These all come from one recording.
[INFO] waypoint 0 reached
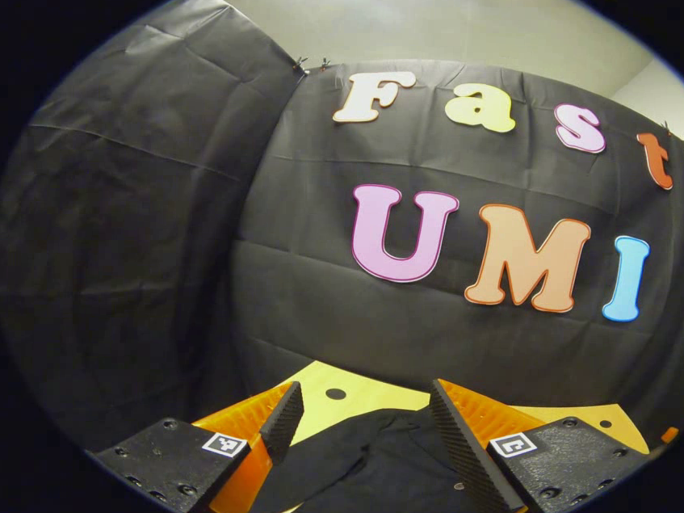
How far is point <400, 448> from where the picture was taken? Around 13.1 in
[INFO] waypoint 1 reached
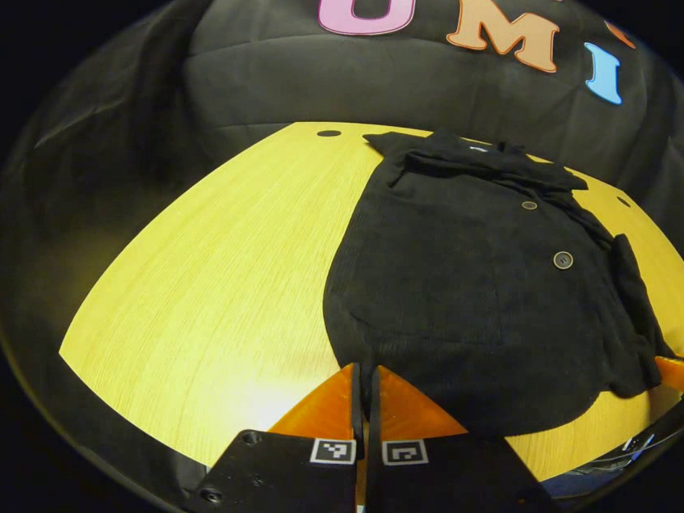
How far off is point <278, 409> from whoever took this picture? Around 4.7 in
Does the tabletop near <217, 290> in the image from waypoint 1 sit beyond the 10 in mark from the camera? No
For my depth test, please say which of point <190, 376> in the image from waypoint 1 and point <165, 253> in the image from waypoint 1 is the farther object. Point <165, 253> in the image from waypoint 1
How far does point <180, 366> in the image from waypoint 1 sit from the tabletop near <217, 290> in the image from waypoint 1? Around 3.0 in
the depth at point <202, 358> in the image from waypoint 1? Around 5.6 in
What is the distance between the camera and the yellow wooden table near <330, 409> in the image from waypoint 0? Around 19.2 in
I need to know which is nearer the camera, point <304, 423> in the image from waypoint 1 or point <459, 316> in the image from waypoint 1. Point <304, 423> in the image from waypoint 1
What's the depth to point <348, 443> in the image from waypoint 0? Around 14.5 in
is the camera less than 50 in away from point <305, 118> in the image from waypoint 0 Yes
